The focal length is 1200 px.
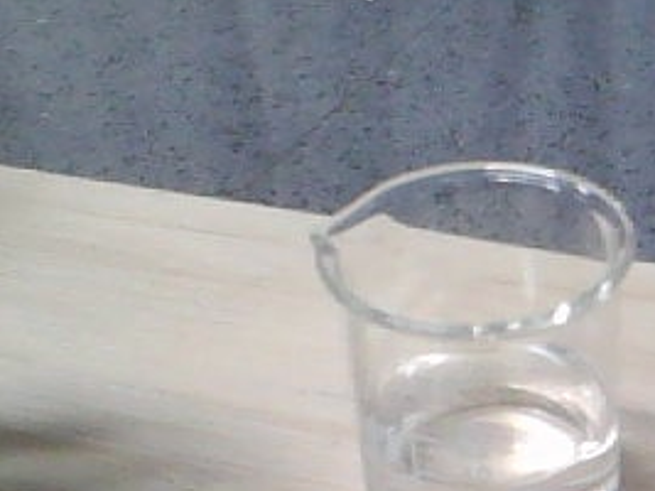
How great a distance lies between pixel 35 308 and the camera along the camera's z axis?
0.972 ft

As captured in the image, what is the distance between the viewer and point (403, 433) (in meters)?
0.182

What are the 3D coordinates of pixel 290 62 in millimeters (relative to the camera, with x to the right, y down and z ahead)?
(-13, -68, 461)

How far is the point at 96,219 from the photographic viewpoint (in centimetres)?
32.9

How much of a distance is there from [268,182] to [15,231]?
0.080 metres

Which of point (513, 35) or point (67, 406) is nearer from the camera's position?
point (67, 406)

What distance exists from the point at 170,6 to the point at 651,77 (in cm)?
21.1

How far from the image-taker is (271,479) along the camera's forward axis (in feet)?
0.760

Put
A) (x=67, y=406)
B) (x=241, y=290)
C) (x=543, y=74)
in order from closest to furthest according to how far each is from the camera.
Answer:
(x=67, y=406) < (x=241, y=290) < (x=543, y=74)

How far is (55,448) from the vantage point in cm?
24.9

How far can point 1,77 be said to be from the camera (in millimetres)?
471

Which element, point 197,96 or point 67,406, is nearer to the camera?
point 67,406

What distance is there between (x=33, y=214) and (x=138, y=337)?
0.072m

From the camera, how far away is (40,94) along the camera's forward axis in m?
0.454

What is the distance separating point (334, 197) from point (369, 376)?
186 millimetres

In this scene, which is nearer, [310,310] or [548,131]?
[310,310]

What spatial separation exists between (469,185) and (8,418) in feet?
0.382

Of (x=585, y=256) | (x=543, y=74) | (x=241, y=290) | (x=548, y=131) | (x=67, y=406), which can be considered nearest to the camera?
(x=585, y=256)

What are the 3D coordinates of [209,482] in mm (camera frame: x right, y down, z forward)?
(-22, 45, 234)

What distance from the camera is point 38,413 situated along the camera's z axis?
0.260 metres

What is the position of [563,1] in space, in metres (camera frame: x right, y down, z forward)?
(0.096, -0.100, 0.491)

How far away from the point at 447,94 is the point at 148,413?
20.5 centimetres

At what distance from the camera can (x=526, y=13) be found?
482mm
